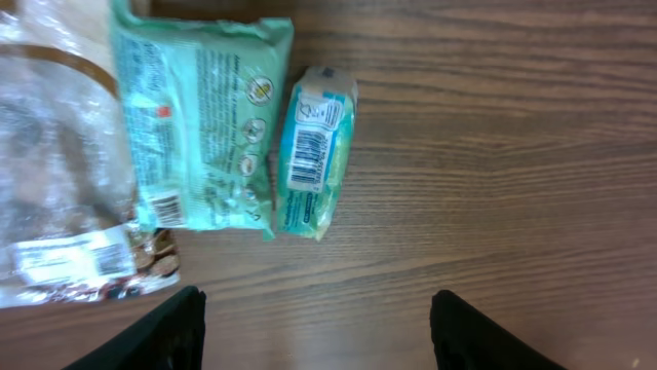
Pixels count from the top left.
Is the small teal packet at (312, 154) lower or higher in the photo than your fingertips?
The small teal packet at (312, 154) is higher in the photo.
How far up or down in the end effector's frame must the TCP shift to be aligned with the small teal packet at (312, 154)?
In the gripper frame, the vertical correction needed to align with the small teal packet at (312, 154) is 23 mm up.
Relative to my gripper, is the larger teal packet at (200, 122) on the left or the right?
Relative to the end effector, the larger teal packet at (200, 122) falls on the left.
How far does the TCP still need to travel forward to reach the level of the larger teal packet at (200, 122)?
The axial distance from the jaws to the larger teal packet at (200, 122) is 80 mm.
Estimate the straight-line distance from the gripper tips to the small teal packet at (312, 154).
The small teal packet at (312, 154) lies roughly 68 mm from the fingertips.
